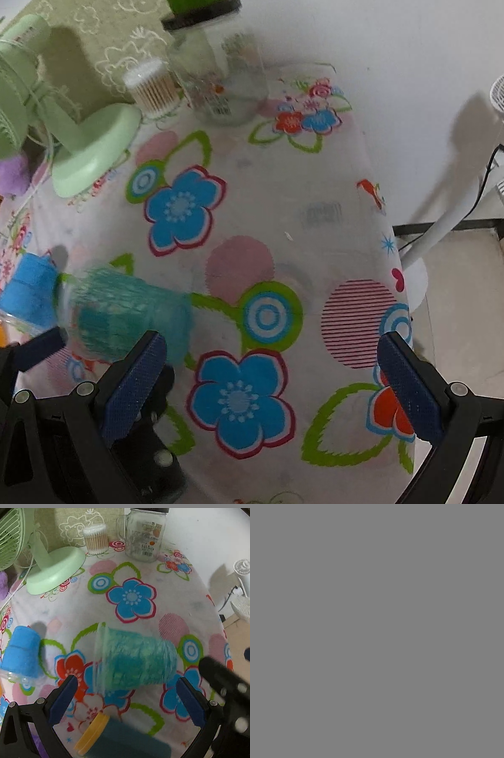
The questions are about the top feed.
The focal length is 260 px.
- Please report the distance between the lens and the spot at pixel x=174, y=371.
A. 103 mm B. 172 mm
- B
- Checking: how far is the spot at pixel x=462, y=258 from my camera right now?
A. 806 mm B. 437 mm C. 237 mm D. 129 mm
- A
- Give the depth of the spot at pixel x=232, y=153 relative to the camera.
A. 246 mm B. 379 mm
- A
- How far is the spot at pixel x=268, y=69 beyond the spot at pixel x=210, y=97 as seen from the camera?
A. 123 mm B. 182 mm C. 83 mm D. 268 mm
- C
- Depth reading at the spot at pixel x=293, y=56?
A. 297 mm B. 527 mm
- A
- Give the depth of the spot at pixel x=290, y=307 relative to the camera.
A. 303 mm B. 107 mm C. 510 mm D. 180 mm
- D
